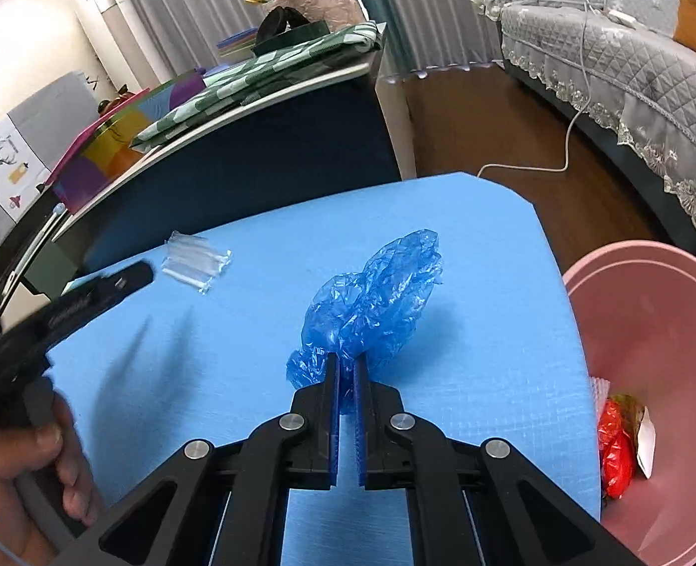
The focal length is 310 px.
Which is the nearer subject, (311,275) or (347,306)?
(347,306)

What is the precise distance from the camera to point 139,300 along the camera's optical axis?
0.268m

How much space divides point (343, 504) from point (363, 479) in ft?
0.215

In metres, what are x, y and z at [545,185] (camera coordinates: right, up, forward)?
(0.481, 0.238, 0.607)

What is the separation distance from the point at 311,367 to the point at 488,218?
0.473ft

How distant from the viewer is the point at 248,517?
42mm

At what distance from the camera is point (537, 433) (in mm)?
99

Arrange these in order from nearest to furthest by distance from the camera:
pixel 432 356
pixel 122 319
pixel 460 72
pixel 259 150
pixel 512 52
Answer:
pixel 432 356
pixel 259 150
pixel 122 319
pixel 512 52
pixel 460 72

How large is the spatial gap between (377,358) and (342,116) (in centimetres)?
17.1

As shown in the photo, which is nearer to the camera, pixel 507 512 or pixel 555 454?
pixel 507 512

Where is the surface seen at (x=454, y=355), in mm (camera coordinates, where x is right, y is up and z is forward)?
(50, -34, 136)

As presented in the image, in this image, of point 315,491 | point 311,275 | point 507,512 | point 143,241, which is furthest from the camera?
point 143,241

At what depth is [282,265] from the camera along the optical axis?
21.8cm

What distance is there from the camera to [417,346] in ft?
0.479

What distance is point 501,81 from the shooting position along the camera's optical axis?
1.176 m

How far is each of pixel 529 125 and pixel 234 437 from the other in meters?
1.140

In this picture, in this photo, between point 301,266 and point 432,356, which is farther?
point 301,266

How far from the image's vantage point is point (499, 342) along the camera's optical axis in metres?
0.132

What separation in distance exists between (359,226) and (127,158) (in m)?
0.313

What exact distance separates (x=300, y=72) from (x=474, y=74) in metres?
1.737

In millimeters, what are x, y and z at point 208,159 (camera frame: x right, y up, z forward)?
(-123, 110, 235)

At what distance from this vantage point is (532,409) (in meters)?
0.106

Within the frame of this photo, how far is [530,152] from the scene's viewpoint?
2.315ft
